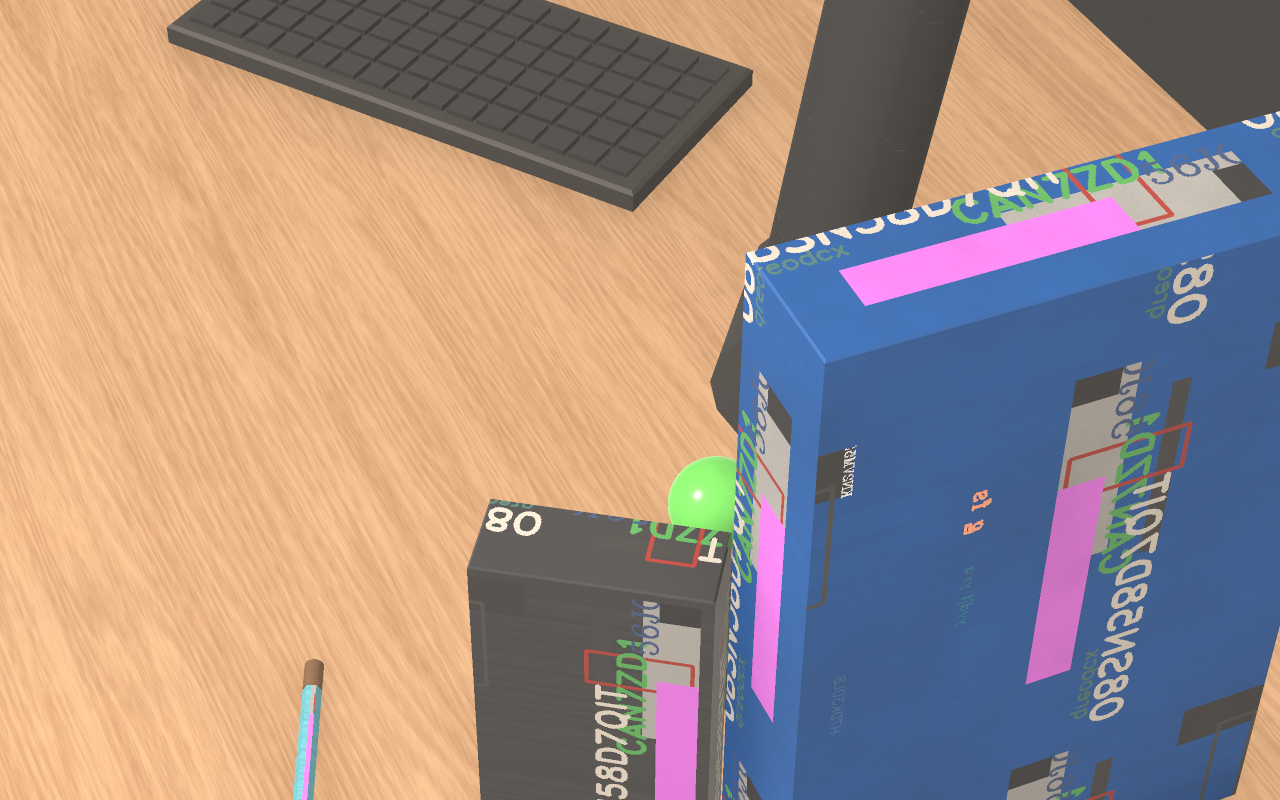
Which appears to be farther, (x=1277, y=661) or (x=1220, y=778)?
(x=1277, y=661)

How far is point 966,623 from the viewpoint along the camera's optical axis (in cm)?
86.5

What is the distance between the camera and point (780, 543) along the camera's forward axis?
0.83 m

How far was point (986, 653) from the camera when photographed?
2.890 feet

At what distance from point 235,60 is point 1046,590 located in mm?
676

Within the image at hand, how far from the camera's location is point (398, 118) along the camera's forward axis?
1.34 m

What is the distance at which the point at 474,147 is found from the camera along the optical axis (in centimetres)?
132.3

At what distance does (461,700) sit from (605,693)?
0.562 ft

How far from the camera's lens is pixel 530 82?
134.9 cm

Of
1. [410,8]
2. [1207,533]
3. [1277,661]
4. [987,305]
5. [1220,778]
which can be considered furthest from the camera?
[410,8]

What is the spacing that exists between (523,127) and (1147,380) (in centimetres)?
56.7

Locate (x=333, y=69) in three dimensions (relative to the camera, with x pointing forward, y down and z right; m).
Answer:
(1.358, -0.179, -0.166)

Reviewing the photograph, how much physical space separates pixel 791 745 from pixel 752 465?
4.24 inches

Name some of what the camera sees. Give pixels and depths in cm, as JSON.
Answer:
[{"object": "keyboard", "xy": [489, 80], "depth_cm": 135.0}]

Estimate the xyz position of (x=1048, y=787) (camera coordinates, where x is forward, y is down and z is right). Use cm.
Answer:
(95.4, 14.8, 15.6)

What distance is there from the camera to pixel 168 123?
4.423 feet

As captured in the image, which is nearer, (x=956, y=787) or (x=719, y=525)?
(x=956, y=787)

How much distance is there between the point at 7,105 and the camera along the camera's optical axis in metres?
1.36
